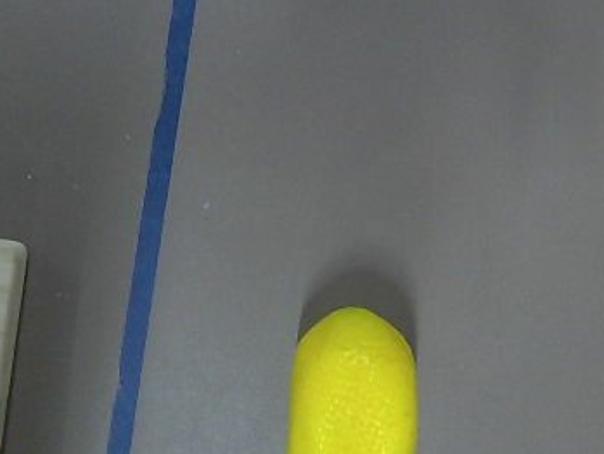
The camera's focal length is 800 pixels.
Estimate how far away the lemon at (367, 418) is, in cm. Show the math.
Real span ~ 5.0 cm
Opposite edges: (289, 418), (417, 418)
Apparent span = 417 - 289 = 128 px
Depth = focal length * real span / apparent span = 800 * 5.0 / 128 = 31.2 cm
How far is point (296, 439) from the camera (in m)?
0.312
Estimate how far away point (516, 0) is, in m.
0.353
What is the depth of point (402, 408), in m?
0.310
